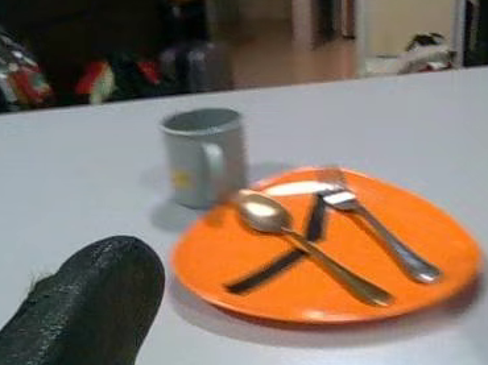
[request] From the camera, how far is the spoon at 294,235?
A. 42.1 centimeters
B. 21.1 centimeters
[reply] A
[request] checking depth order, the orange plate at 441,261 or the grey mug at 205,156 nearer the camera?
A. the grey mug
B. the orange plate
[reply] B
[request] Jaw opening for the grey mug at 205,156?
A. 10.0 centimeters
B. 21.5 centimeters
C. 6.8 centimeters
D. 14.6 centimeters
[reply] C
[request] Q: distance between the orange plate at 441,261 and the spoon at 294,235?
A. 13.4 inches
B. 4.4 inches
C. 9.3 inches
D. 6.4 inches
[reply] B
